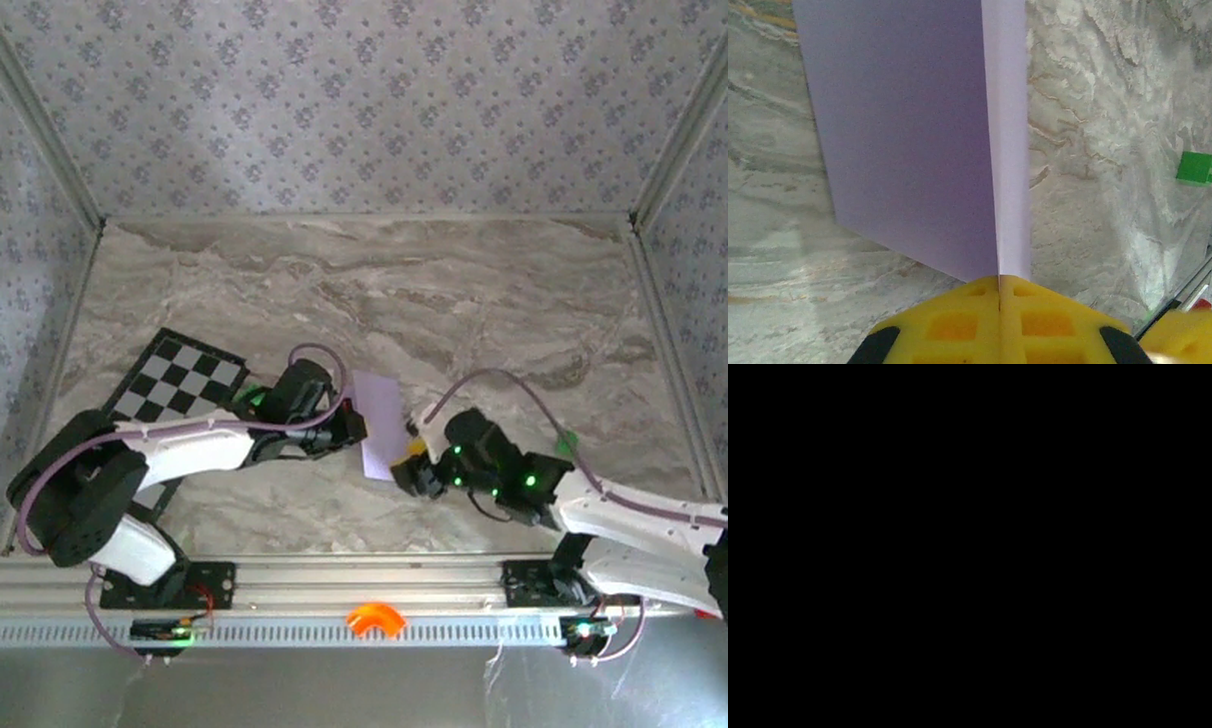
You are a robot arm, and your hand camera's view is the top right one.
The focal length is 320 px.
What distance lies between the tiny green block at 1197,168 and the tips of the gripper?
12.9in.
